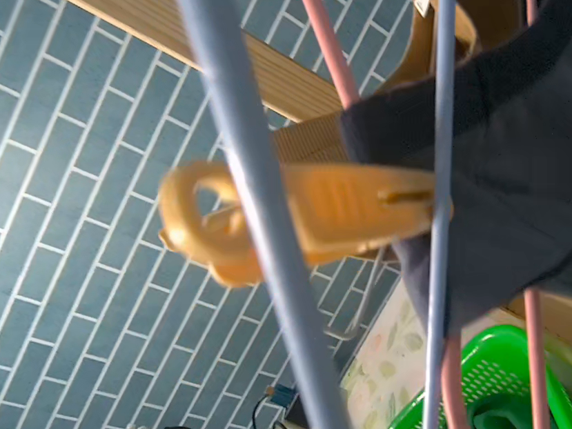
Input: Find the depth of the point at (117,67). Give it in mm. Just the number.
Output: 731
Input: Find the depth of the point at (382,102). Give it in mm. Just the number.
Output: 98
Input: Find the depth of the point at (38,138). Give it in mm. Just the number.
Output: 759
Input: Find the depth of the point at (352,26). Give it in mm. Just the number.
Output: 736
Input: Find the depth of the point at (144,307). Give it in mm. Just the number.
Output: 884
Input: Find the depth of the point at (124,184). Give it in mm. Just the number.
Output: 797
